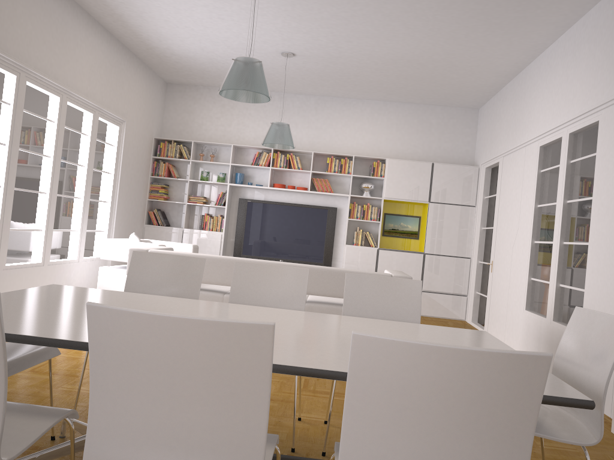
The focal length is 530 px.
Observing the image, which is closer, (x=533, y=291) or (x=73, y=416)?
(x=73, y=416)

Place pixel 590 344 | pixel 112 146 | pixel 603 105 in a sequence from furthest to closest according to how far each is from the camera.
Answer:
pixel 112 146, pixel 603 105, pixel 590 344

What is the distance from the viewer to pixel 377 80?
311 inches

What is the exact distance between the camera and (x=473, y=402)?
50.0 inches

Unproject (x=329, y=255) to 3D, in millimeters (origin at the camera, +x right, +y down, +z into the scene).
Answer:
(373, 608, 8830)

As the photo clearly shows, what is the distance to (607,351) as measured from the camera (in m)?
2.11

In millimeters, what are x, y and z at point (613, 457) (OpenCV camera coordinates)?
(1827, 1422, 3166)

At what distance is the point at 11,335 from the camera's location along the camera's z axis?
5.77 feet

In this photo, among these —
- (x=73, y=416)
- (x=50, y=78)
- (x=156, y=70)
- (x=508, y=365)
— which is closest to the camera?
(x=508, y=365)

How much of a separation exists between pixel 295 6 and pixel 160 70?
12.2ft

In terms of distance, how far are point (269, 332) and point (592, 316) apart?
1.73 m

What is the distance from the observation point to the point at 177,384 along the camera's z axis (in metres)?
1.33

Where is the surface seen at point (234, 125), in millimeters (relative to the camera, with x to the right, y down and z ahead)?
(-1256, -1612, 9166)

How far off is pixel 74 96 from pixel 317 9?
297cm

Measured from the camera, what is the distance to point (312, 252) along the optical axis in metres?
8.85

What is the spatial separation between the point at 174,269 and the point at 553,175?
418 cm

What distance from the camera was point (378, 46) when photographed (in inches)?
255

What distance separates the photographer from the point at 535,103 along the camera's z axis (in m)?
6.25

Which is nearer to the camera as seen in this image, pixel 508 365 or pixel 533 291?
pixel 508 365

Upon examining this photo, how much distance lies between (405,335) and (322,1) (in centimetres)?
402

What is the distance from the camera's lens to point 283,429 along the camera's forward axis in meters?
3.09

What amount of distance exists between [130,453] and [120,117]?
6.73m

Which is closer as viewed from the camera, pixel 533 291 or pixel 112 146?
pixel 533 291
